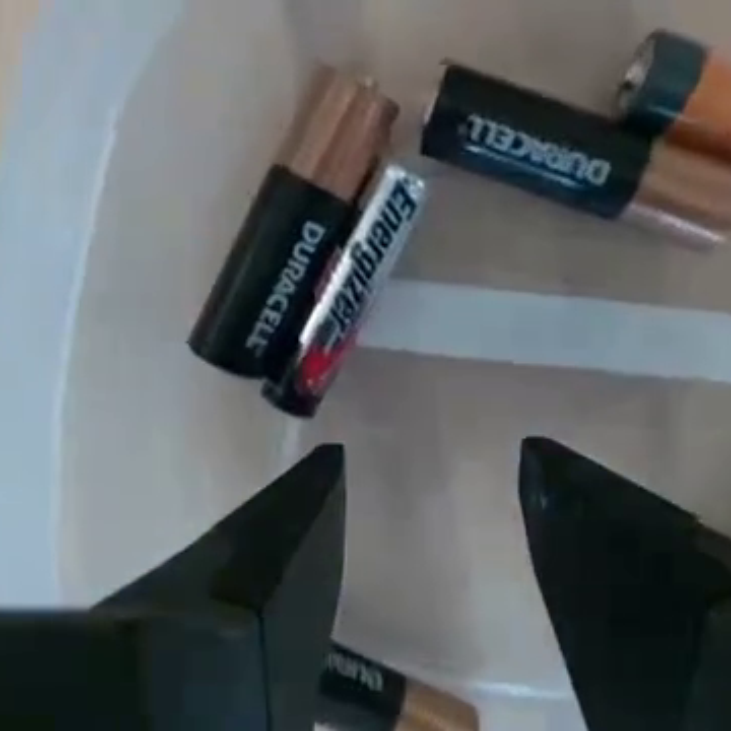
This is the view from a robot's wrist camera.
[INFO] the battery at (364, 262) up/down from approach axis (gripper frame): 3.4 cm up
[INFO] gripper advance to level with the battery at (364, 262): 0.9 cm
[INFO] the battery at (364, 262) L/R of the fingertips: left
